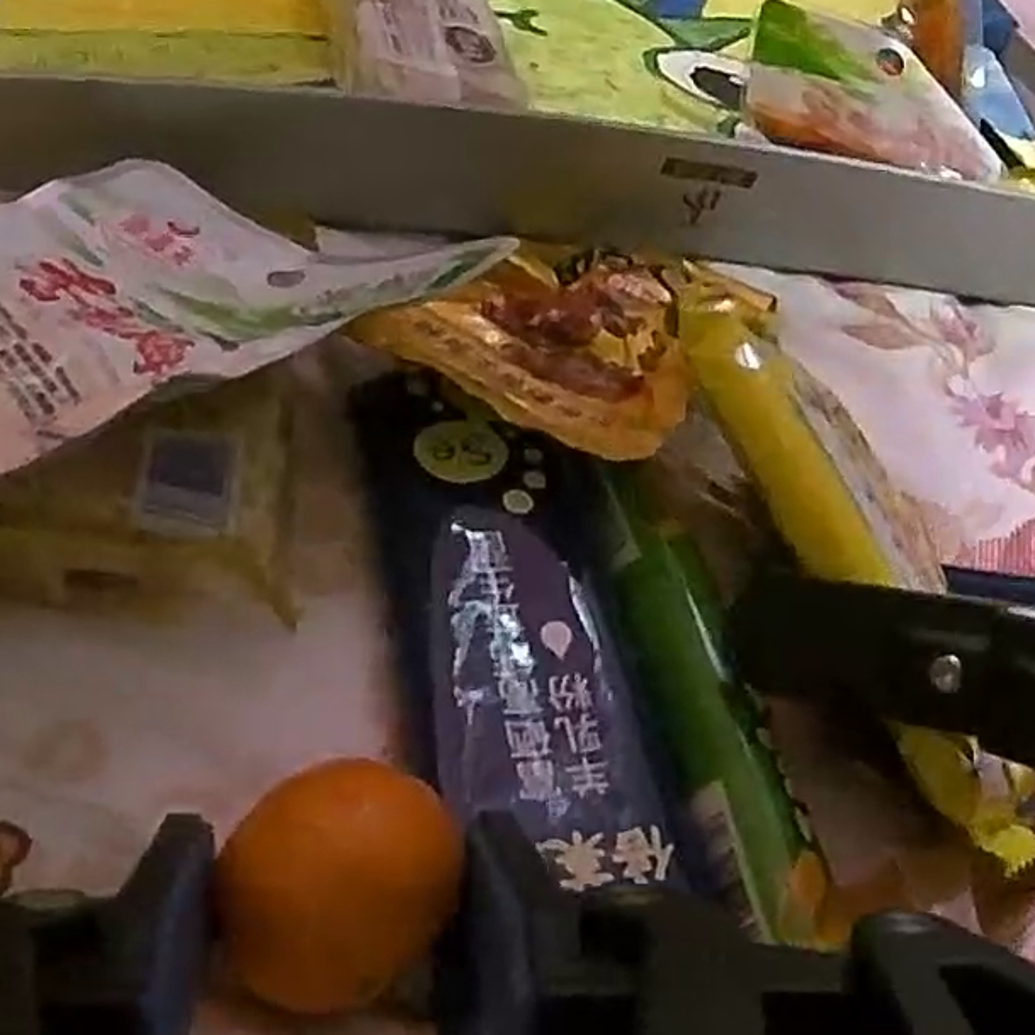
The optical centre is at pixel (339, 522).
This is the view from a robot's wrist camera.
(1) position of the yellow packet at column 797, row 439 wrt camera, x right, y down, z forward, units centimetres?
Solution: 7.4, -1.7, 19.3
